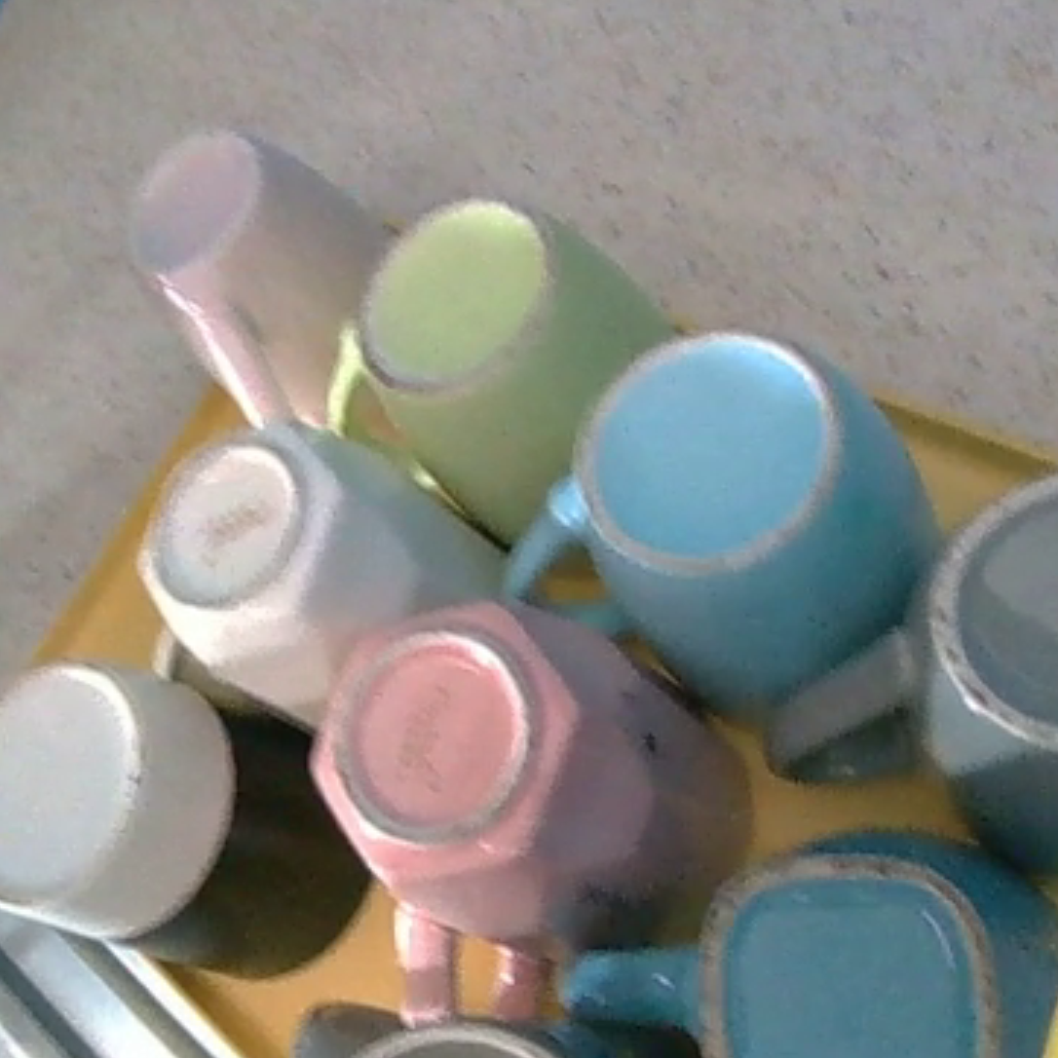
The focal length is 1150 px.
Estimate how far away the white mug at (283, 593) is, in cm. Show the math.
True span ≈ 7.2 cm
Endpoints: (215, 677), (391, 462)
Span in the image = √((391 - 215)² + (677 - 462)²) = 278 px
Distance from the camera = focal length · true span / span in the image = 1150 · 7.2 / 278 = 29.8 cm
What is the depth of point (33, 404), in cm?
52.3
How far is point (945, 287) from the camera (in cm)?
34.0
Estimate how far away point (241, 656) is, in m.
0.28
